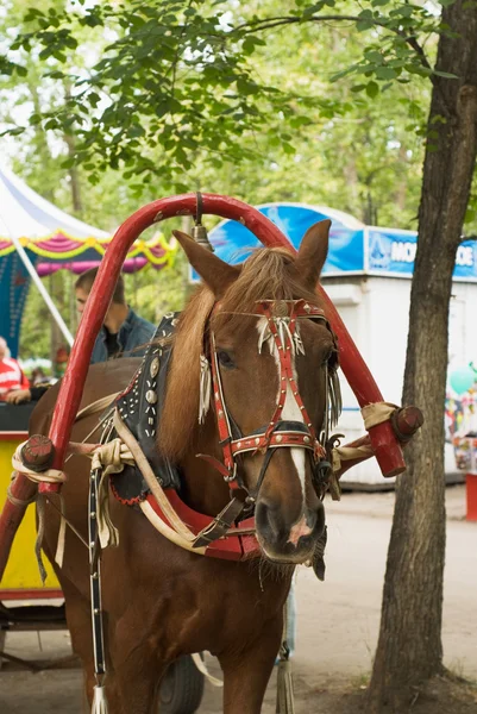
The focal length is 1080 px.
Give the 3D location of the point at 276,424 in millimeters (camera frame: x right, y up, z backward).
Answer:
(94, -166, -2682)

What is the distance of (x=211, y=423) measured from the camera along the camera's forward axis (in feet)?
10.2

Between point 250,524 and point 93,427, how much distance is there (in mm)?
1149

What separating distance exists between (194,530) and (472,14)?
3.42 meters

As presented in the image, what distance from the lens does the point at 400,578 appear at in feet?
17.7

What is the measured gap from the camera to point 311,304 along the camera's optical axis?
2975 millimetres

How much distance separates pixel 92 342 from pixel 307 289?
83 cm

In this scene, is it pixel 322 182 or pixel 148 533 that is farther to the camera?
pixel 322 182

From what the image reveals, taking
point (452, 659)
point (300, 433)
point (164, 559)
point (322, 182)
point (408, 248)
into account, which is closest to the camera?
point (300, 433)

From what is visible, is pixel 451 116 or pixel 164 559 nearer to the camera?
pixel 164 559

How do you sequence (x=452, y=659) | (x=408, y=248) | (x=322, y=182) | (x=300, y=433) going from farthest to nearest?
(x=322, y=182), (x=408, y=248), (x=452, y=659), (x=300, y=433)

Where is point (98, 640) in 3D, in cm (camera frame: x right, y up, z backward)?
(-43, -87, -333)

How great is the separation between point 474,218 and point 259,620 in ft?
13.2

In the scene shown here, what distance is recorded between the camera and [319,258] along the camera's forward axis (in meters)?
3.12

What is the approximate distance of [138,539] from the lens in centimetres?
333

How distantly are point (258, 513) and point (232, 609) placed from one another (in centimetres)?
72

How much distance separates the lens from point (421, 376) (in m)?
5.42

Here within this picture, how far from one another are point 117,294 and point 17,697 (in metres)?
2.40

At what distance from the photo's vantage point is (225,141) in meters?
7.04

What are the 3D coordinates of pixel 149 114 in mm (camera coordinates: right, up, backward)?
(-516, 1399, -6266)

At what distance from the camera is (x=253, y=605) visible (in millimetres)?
3248

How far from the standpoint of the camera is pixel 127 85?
5.86 metres

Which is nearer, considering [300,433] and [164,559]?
[300,433]
